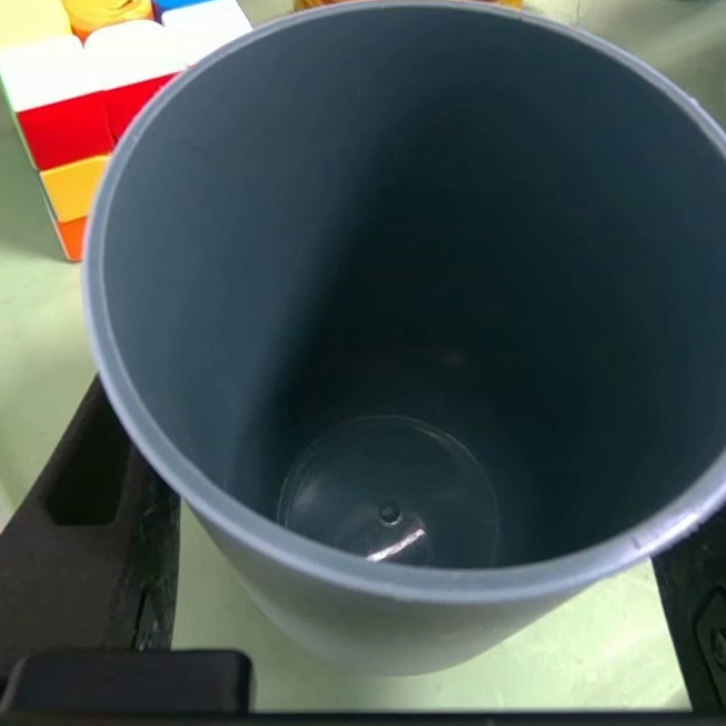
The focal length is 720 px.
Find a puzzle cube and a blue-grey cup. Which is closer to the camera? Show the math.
Puzzle cube: at (103, 5), depth ≈ 16.2 cm
Blue-grey cup: at (440, 282), depth ≈ 12.5 cm
Comparison: 12.5 < 16.2
Closer to the camera: blue-grey cup
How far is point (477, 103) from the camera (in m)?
0.094
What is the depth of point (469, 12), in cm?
8.4
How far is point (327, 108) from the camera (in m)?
0.094
